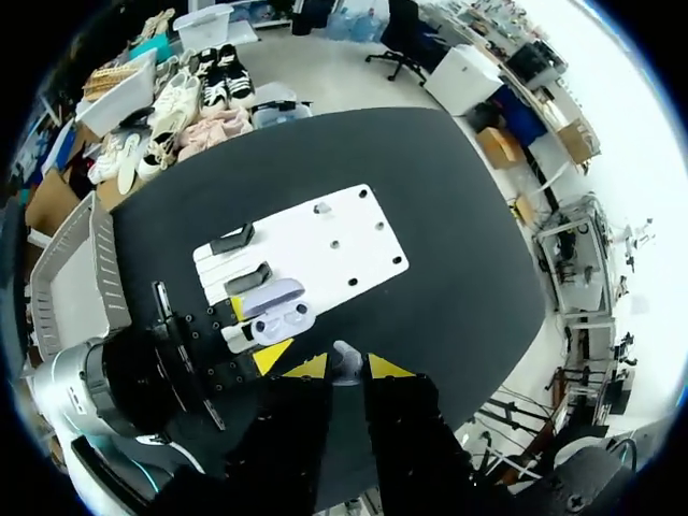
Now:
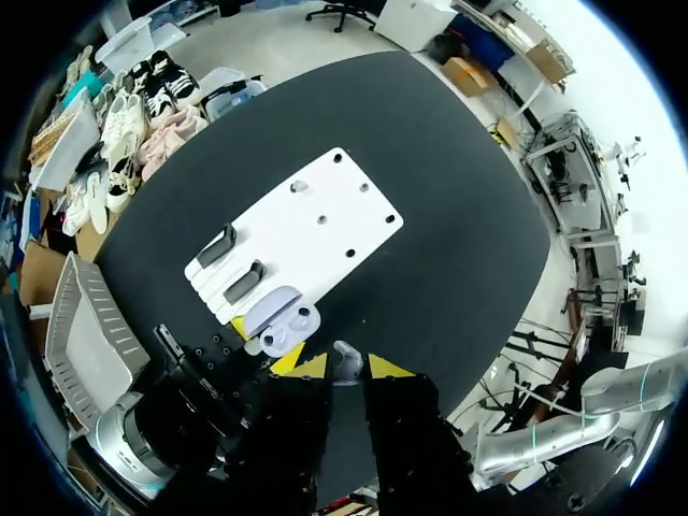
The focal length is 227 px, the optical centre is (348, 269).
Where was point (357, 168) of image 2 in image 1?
[378, 207]
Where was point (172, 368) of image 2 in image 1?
[157, 325]
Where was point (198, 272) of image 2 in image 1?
[206, 257]
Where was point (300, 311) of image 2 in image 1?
[298, 307]
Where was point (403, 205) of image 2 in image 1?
[412, 251]
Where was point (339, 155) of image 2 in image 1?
[364, 191]
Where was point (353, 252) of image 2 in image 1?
[355, 281]
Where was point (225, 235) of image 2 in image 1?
[242, 232]
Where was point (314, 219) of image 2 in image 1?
[328, 242]
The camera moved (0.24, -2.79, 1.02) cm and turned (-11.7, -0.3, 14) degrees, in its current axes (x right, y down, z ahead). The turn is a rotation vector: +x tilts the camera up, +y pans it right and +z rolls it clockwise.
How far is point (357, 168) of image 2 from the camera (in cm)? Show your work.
Same point in image 1: (378, 207)
Lens distortion: too large to triangulate
Depth by eye: about 32.1 cm
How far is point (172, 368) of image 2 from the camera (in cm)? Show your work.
Same point in image 1: (157, 325)
Lens distortion: too large to triangulate
Depth by eye: about 12.6 cm
